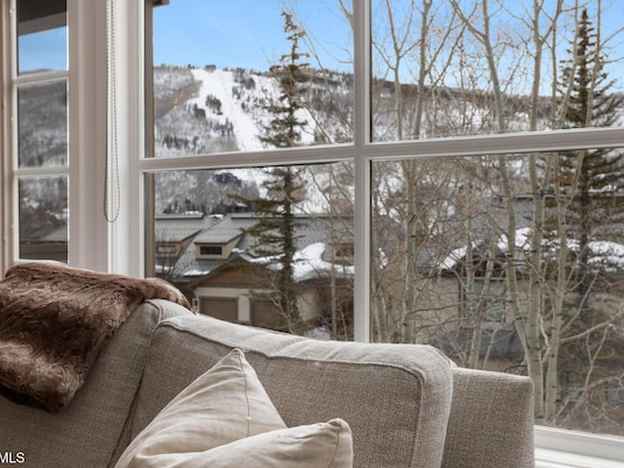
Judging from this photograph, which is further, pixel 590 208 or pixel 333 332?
pixel 333 332

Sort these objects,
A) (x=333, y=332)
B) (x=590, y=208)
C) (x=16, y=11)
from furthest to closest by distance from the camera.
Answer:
(x=16, y=11)
(x=333, y=332)
(x=590, y=208)

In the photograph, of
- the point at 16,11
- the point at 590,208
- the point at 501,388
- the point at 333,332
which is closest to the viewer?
the point at 501,388

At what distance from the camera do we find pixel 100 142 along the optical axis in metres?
2.22

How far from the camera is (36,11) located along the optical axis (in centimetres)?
247

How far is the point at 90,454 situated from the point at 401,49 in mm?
1214

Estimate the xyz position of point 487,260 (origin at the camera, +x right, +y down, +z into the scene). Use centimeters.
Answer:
(42, 6, 155)

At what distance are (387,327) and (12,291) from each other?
0.99m

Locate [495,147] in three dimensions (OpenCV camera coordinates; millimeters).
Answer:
(432, -204, 1507)

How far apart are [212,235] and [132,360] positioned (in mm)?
660

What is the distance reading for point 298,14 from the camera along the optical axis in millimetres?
1855

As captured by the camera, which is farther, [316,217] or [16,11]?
[16,11]

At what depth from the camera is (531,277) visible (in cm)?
149

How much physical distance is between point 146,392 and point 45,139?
146 centimetres

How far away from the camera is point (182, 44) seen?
2.12 meters

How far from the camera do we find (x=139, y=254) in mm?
2257

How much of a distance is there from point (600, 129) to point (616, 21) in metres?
0.24

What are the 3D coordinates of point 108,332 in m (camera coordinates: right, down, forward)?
(-0.47, 0.23, 1.48)

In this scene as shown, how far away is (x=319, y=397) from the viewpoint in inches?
42.7

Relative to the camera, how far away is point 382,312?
1698 millimetres

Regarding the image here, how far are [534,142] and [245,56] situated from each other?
94 cm

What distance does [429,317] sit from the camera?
5.35 ft

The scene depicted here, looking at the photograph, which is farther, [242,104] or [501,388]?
[242,104]
